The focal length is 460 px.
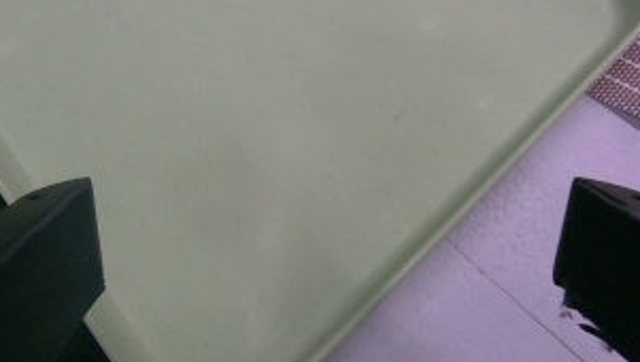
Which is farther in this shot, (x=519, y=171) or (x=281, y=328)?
(x=519, y=171)

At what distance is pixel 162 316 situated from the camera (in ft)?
0.534

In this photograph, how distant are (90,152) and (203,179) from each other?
0.170ft

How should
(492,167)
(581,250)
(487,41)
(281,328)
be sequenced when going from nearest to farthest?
(581,250) → (281,328) → (492,167) → (487,41)

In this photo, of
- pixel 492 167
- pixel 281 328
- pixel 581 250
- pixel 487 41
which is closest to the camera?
pixel 581 250

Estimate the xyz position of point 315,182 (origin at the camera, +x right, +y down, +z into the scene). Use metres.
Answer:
(-0.002, 0.000, 0.184)

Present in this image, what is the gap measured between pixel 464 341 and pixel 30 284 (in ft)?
0.457

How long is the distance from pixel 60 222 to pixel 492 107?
6.80 inches

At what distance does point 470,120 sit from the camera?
0.195 m

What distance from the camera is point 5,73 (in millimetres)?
205

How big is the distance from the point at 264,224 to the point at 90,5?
0.486 feet

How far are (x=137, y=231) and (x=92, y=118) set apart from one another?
0.193 feet

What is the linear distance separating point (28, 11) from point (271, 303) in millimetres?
191

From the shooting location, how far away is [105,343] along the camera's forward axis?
150 mm

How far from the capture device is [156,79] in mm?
203

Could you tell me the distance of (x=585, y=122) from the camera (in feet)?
0.645

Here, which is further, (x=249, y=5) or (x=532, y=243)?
(x=249, y=5)

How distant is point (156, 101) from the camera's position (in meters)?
0.198

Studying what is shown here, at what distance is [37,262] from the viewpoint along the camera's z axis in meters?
0.066

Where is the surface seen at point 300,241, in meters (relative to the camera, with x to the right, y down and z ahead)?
(-0.007, 0.023, 0.174)

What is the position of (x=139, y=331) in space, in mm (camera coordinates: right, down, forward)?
(-64, 53, 160)

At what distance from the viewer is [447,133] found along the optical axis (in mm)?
193

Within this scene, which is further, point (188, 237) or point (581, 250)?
point (188, 237)
